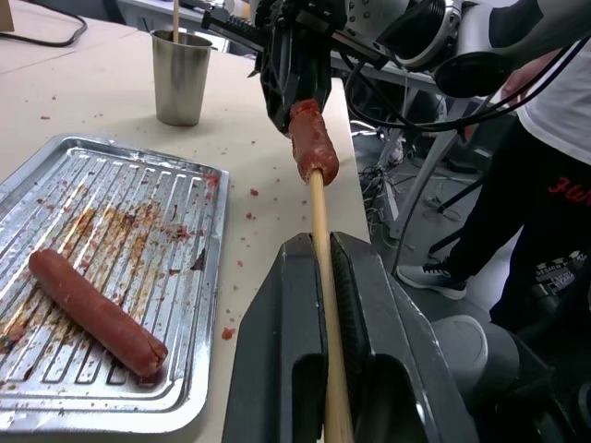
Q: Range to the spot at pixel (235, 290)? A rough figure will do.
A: 9 inches
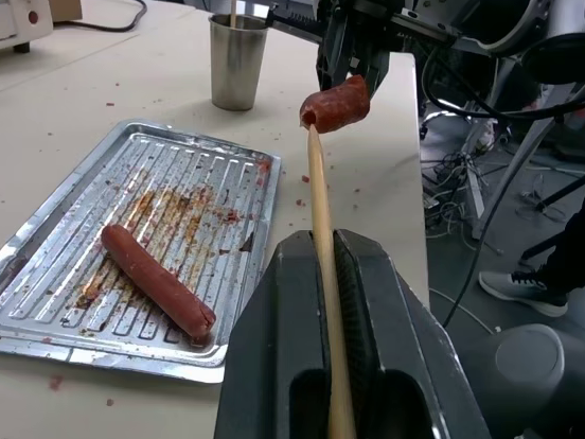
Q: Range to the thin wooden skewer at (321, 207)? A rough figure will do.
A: 4 inches
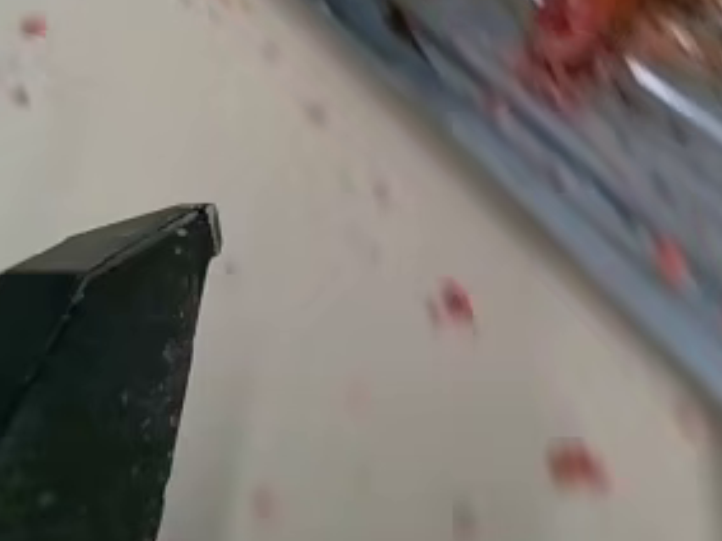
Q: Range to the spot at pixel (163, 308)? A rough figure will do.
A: 4 inches
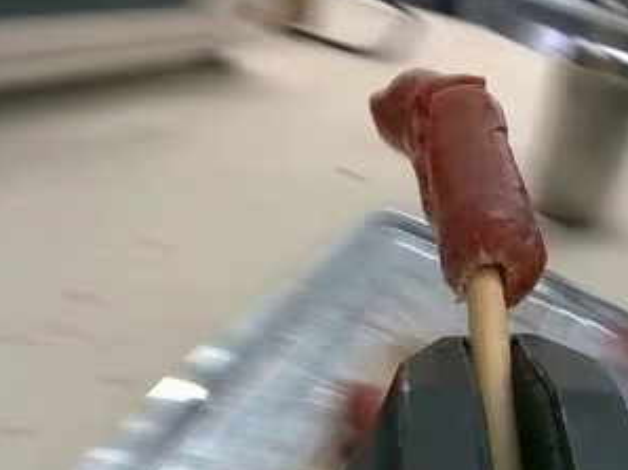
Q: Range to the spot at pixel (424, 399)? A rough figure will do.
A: 3 inches
